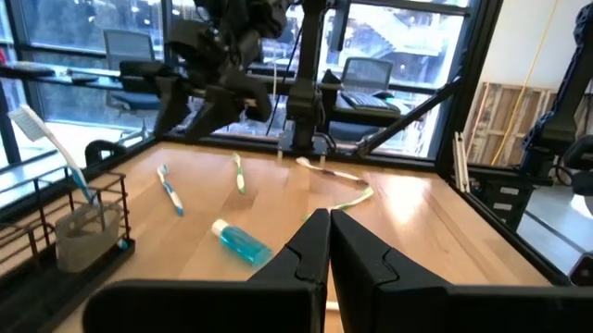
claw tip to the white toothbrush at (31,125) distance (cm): 29.4
